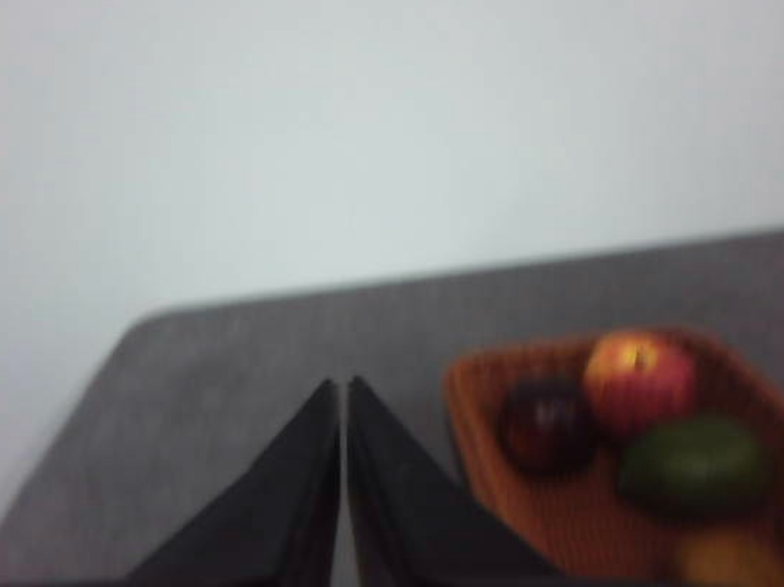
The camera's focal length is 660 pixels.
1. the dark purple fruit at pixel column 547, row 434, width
It measures about 59 mm.
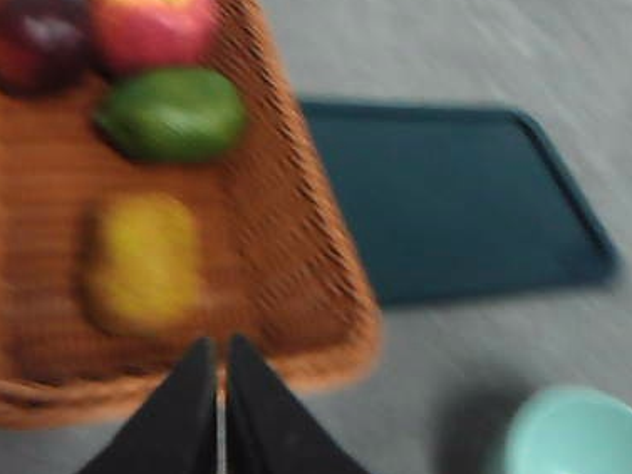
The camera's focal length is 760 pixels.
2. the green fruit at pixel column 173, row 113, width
It measures about 50 mm.
